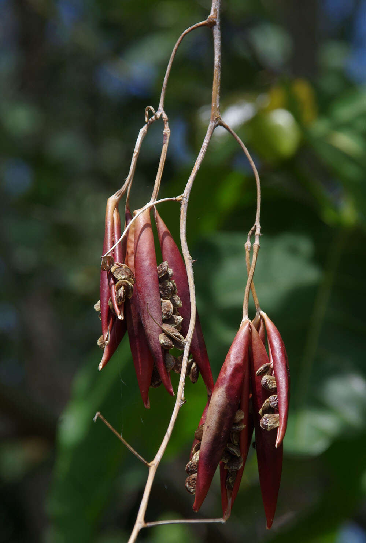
[request] Report the depth value at the seed pod located at column 263, row 436.
A. 39.6 cm B. 123.2 cm C. 22.5 cm D. 69.9 cm
[reply] C.
[request] Range to the thin branch located at column 120, row 437?
A. 11.3 cm B. 21.2 cm
[reply] B.
[request] Checking: how far is the drooping cluster located at column 240, row 414 from my camera right now?
A. 46.3 cm B. 5.4 cm C. 22.6 cm D. 11.0 cm
[reply] C.
[request] The seed cluster located at column 171, row 327 is how far from the camera?
A. 185.3 cm B. 92.7 cm C. 23.2 cm D. 46.4 cm
[reply] C.
[request] How far back from the lens is the point at column 244, row 389?
A. 22.7 cm B. 11.5 cm C. 44.8 cm
[reply] A.
[request] Let me know the depth of the point at column 263, row 448.
A. 22.5 cm B. 31.7 cm
[reply] A.
